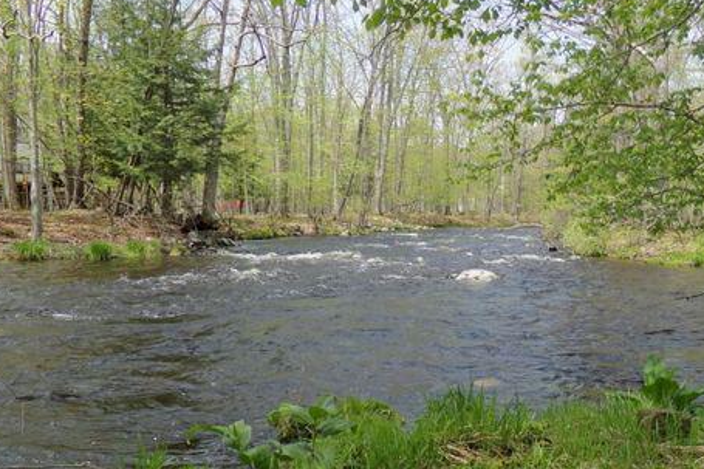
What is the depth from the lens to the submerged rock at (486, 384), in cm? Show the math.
Edges: (472, 383), (500, 383)
Physical size across the line of sight ≈ 31.2 cm
Size in the image = 500 − 472 = 28 px
Focal length ≈ 550 px
Depth = focal length × physical size ÷ size in the image = 550 × 31.2 ÷ 28 = 612.9 cm
